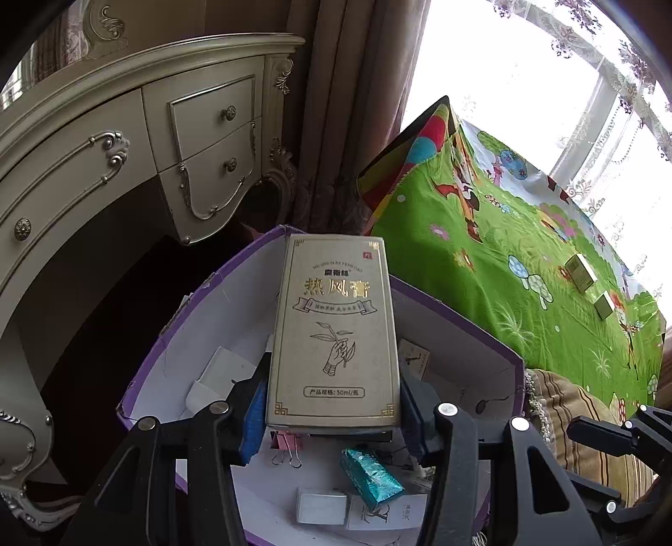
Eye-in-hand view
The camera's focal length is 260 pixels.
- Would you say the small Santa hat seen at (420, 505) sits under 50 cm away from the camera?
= No small Santa hat visible.
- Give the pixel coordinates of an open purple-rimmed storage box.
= (455, 336)
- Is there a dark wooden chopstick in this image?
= Nope.
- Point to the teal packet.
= (369, 474)
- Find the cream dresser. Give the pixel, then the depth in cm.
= (126, 168), 25 cm
